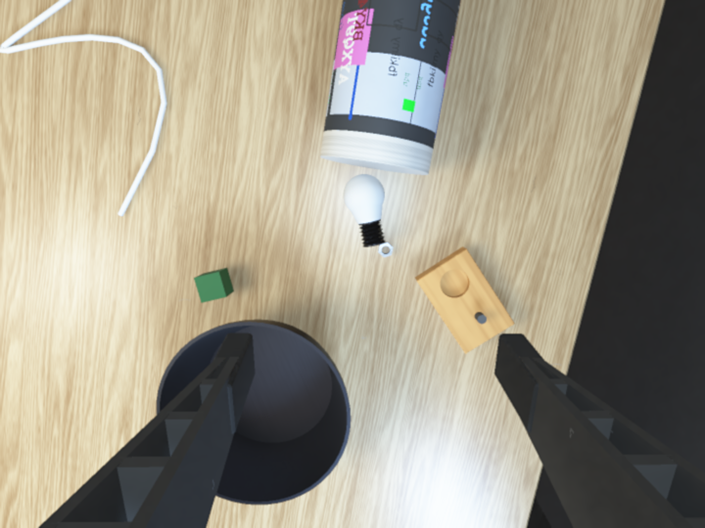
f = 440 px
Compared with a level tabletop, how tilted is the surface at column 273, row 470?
~73 degrees
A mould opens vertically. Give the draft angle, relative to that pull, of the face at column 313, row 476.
~11 degrees
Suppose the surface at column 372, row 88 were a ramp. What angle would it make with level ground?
~14 degrees
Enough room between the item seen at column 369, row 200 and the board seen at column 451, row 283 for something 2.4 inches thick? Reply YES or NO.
NO
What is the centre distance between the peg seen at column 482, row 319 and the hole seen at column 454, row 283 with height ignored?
~1.2 inches
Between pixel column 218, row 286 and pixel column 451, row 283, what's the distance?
~6.6 inches
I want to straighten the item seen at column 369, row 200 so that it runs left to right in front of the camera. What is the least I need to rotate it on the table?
~78 degrees
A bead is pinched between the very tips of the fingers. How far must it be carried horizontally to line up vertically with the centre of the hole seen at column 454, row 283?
~2.4 inches
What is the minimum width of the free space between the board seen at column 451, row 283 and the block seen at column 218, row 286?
~5.4 inches
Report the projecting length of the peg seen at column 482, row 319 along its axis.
~0.3 inches
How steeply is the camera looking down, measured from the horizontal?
~81 degrees
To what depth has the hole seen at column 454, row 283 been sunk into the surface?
~0.2 inches
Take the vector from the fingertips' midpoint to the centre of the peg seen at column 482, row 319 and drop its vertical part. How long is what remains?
~3.4 inches
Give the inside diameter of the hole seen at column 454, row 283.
~0.8 inches
